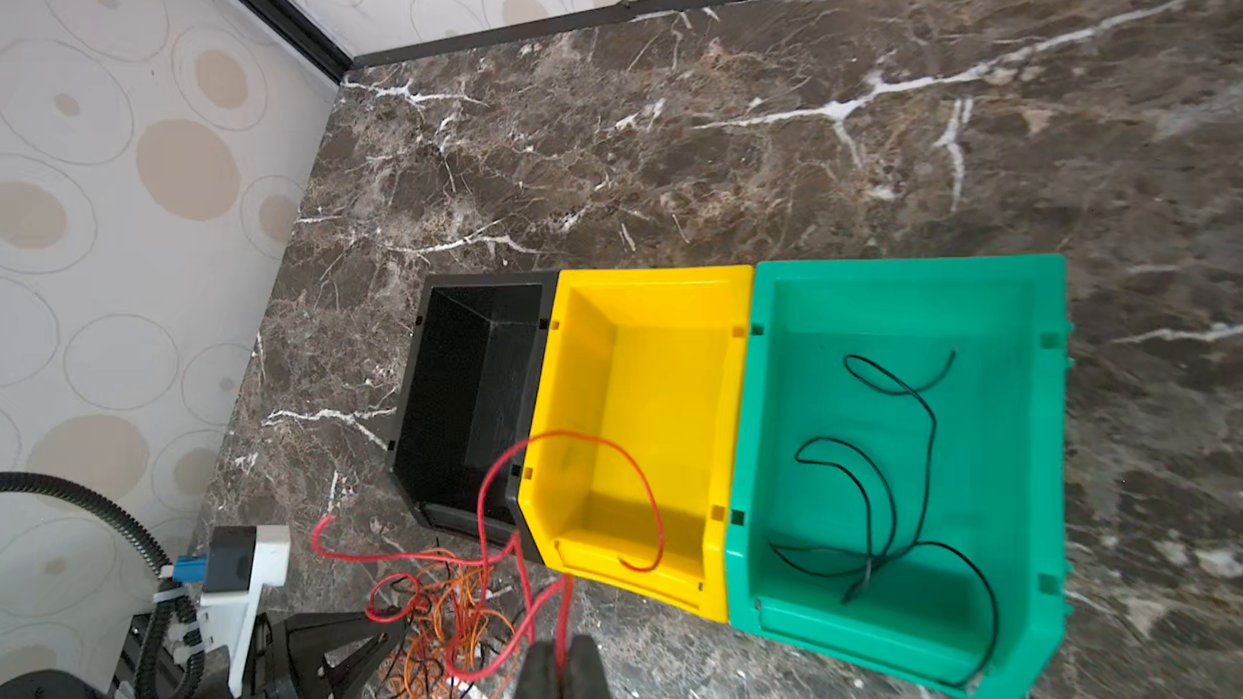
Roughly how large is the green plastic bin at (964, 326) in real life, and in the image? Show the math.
Physical size ≈ 18.3 cm
Opposite edges: (896, 675), (899, 260)
Size in the image = √((899 − 896)² + (675 − 260)²) = 415 px
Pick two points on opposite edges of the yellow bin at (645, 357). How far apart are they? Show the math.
Physical size ≈ 18.0 cm
Opposite edges: (621, 587), (644, 270)
Size in the image = √((644 − 621)² + (587 − 270)²) = 318 px
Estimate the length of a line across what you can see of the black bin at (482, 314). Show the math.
Physical size ≈ 18.6 cm
Opposite edges: (439, 529), (494, 274)
Size in the image = √((494 − 439)² + (529 − 274)²) = 261 px
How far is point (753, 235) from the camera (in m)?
0.345
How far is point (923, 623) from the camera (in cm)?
24.7
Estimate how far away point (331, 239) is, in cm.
58.9
